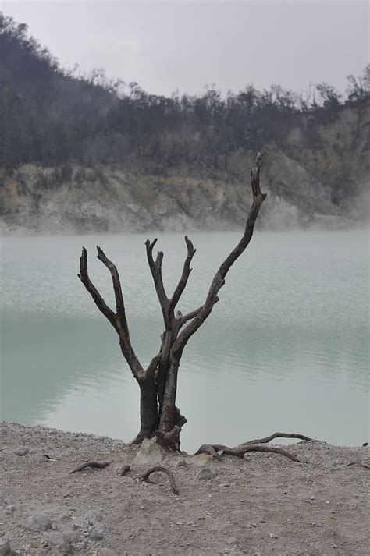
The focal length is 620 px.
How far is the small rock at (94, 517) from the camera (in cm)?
314.6
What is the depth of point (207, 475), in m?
3.783
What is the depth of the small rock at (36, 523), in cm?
300.8
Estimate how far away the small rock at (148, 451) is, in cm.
416.8
